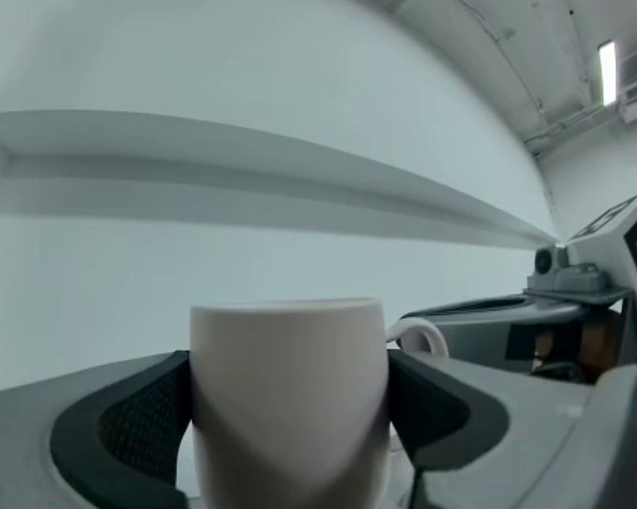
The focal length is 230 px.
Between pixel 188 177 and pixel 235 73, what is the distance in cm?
26.0

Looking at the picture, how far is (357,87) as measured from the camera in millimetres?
608

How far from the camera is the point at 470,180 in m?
0.88

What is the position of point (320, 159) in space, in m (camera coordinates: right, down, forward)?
(0.008, -0.231, 0.528)

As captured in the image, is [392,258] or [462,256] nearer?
[392,258]

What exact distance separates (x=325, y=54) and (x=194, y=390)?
33.68 inches

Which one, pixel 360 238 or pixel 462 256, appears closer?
pixel 360 238

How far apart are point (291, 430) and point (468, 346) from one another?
0.10 meters

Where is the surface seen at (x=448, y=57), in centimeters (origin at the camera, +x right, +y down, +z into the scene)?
(129.6, -185.0, 162.1)

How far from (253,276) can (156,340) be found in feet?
0.80

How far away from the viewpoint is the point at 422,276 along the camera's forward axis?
0.81 m

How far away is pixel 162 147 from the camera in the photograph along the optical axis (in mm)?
391

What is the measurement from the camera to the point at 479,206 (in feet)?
3.18

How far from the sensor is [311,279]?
22.69 inches

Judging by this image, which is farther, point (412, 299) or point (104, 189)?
point (412, 299)

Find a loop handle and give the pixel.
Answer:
(432, 334)

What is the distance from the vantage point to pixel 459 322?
4.25 inches

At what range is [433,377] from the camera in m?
0.06
